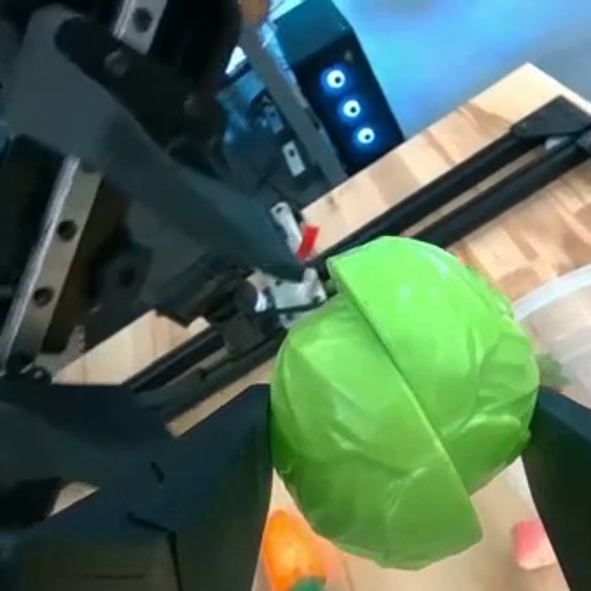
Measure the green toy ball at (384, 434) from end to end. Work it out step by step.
Physical size ≈ 5.0 cm
Opposite edges: (332, 541), (466, 268)
Apparent size = √((466 − 332)² + (541 − 268)²) = 304 px
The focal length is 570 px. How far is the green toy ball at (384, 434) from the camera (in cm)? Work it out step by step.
Distance from the camera = focal length × physical size / apparent size = 570 × 5.0 / 304 = 9.4 cm
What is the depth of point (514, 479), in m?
0.393
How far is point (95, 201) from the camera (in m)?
0.164
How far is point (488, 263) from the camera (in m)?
0.514
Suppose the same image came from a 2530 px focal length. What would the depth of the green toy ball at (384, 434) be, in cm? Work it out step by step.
Distance from the camera = focal length × physical size / apparent size = 2530 × 5.0 / 304 = 41.6 cm
